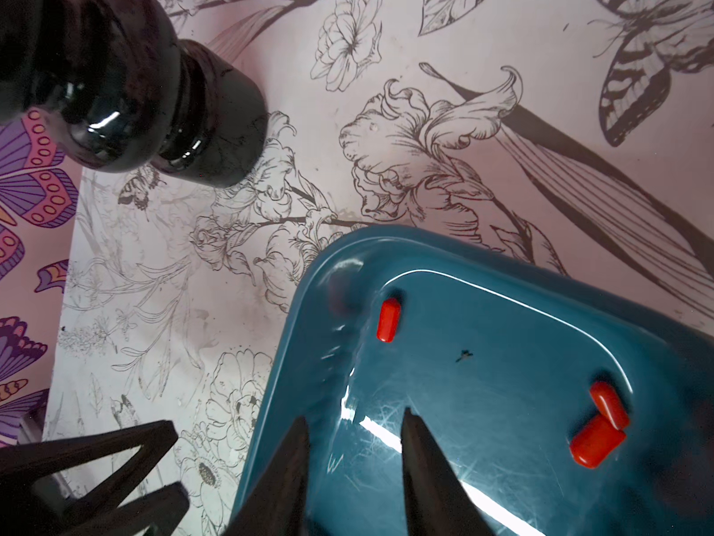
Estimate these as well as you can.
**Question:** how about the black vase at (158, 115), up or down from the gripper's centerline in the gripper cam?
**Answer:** Camera frame says up.

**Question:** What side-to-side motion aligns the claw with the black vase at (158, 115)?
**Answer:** Around 116 mm to the left.

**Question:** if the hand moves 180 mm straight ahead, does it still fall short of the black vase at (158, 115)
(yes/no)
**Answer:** No

